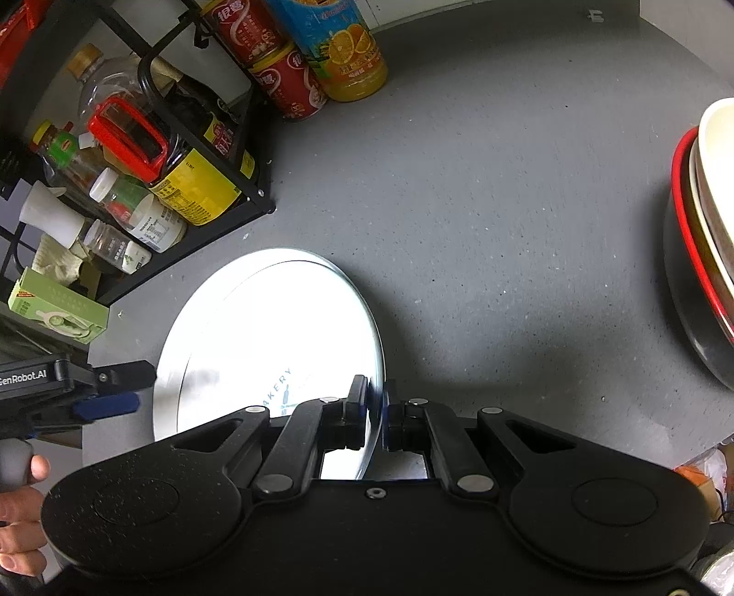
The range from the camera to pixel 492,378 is 0.184 meters.
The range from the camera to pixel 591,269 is 0.181 meters.
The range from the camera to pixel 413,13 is 0.303 meters.
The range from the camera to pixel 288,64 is 0.293 meters.
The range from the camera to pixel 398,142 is 0.283 meters.
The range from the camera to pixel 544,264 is 0.195 meters.
